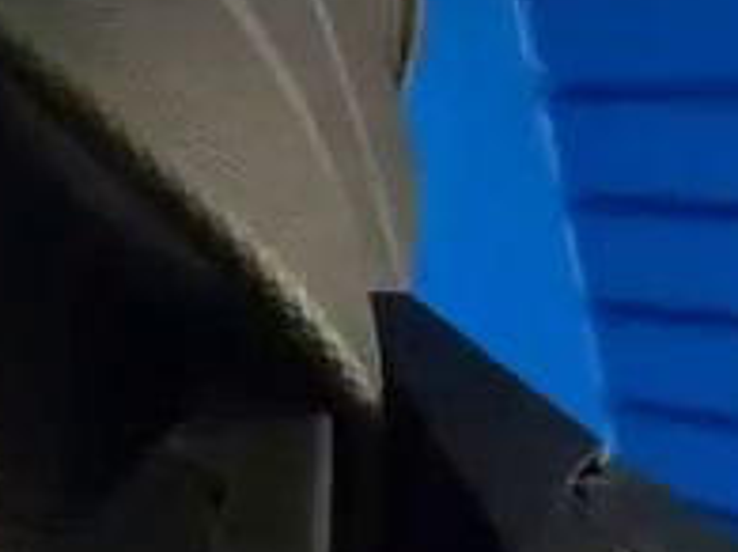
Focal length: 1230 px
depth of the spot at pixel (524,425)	3.2 inches
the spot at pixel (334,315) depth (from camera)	3.3 inches
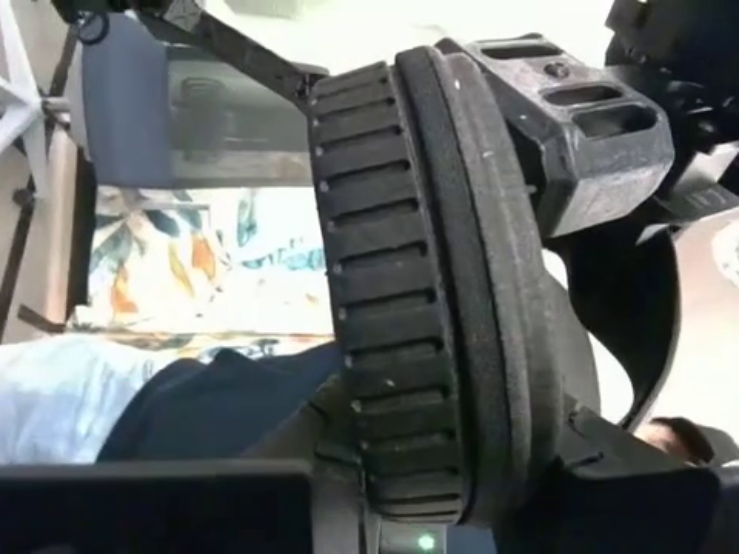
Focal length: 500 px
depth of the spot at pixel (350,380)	2.5 inches
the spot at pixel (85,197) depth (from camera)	87.5 inches
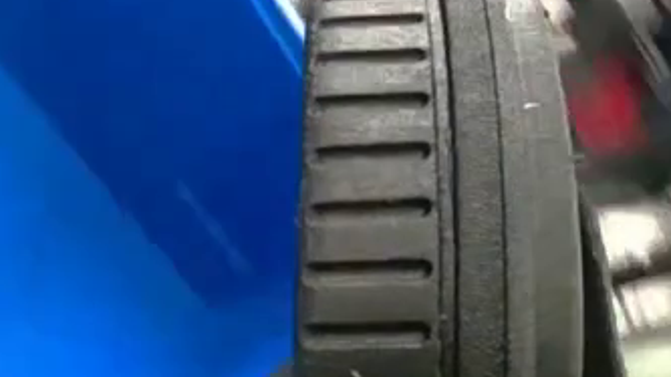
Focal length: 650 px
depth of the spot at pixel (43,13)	16.1 inches
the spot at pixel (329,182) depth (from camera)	2.8 inches
